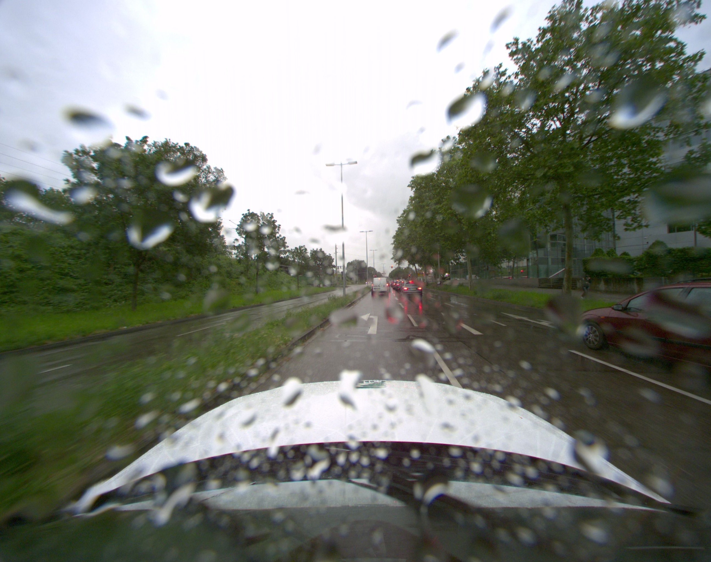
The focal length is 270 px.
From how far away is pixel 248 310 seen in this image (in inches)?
803

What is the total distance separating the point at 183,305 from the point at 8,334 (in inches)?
392

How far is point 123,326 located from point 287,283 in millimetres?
40655

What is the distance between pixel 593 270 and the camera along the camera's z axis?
75.6 ft

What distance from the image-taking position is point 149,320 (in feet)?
39.5

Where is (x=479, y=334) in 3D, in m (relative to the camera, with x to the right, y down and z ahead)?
(3.19, 1.48, 7.17)

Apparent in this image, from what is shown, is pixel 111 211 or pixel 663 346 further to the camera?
pixel 111 211

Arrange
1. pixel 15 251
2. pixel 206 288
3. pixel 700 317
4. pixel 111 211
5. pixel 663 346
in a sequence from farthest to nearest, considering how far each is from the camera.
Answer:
pixel 206 288 → pixel 15 251 → pixel 111 211 → pixel 663 346 → pixel 700 317

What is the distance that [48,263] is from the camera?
16.6m

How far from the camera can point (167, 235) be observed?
14.9 m

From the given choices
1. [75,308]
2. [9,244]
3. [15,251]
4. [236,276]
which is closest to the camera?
[75,308]

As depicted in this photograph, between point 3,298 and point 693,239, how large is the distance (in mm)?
61498

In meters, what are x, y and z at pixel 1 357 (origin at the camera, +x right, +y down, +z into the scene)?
(-9.39, 2.03, 6.96)

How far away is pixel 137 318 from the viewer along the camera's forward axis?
38.5 feet

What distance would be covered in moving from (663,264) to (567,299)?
10.8 meters

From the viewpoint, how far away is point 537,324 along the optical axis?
8665 mm

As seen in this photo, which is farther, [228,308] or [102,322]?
[228,308]

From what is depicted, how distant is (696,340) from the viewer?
381 cm

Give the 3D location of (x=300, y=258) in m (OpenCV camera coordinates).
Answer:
(-9.84, -3.37, 43.55)

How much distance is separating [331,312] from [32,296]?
17.0m

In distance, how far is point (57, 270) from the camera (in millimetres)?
17164

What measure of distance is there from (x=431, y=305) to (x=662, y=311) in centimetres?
6468
